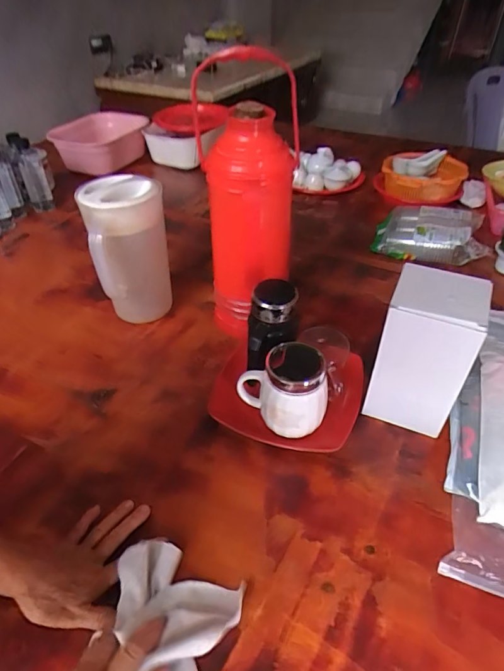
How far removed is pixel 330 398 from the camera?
0.625m

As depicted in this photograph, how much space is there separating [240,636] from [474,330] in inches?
15.67

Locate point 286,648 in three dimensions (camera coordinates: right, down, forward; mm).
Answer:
(34, 302, 416)

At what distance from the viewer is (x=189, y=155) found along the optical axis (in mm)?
1348

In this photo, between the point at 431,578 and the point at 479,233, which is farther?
the point at 479,233

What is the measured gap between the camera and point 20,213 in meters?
1.111

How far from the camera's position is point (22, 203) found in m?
1.130

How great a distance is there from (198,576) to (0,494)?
0.274 meters

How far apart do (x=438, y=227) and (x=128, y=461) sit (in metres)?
0.778

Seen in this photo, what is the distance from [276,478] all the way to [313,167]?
39.05 inches

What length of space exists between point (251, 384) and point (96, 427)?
0.228 metres

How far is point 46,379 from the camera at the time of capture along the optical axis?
0.681 meters

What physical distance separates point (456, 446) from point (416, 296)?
0.747 ft

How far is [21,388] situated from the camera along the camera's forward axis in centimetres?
67.6

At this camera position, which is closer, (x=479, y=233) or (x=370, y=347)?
(x=370, y=347)

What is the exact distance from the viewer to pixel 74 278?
90.4cm

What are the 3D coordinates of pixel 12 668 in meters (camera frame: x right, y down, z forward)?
(-0.224, 0.312, 0.405)

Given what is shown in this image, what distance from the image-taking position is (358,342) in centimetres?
77.1

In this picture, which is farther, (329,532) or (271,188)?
(271,188)

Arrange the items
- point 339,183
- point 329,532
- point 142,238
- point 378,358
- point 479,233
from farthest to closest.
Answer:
point 339,183 > point 479,233 > point 142,238 > point 378,358 > point 329,532

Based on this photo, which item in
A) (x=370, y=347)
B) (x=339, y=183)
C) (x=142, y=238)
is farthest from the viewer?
(x=339, y=183)

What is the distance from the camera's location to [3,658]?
0.409 metres

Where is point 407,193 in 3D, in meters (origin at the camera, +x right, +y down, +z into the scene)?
(0.413, -0.376, 1.144)
